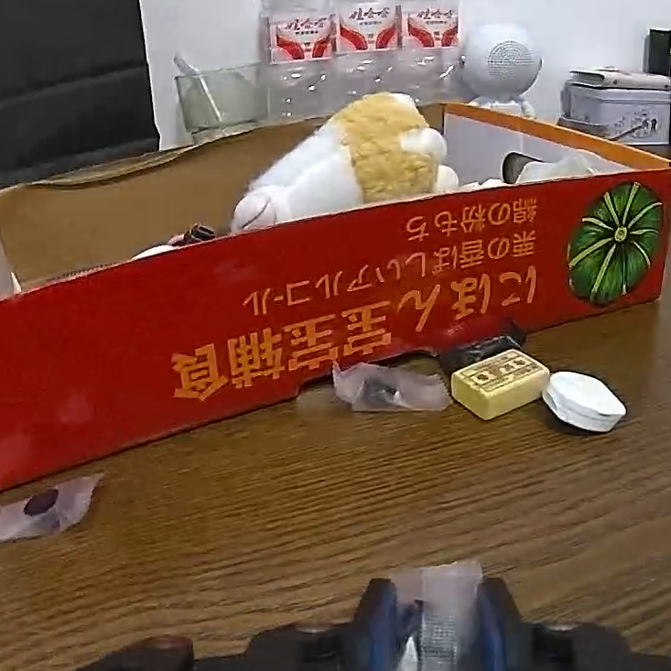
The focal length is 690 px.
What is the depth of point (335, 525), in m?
0.204
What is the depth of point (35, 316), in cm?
19.0
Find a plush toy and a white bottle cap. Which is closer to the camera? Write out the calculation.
Plush toy: pixel (378, 148), depth ≈ 31.5 cm
White bottle cap: pixel (581, 400), depth ≈ 23.4 cm
Compare the depths: 23.4 < 31.5
Closer to the camera: white bottle cap
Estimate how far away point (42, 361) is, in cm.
19.9
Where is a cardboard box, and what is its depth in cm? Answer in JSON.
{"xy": [58, 351], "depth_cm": 20.0}
